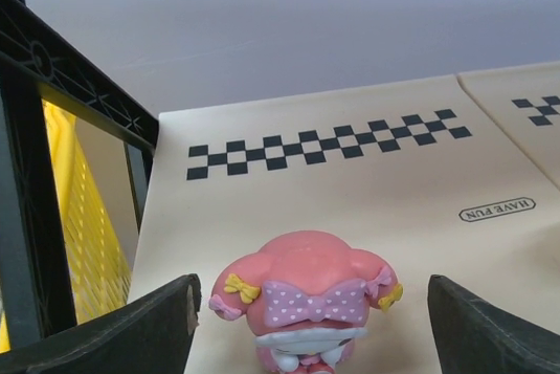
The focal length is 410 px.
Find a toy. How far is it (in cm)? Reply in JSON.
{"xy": [305, 291], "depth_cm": 11.6}
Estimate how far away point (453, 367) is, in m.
0.12
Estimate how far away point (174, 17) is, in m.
0.34
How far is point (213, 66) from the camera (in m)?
0.38
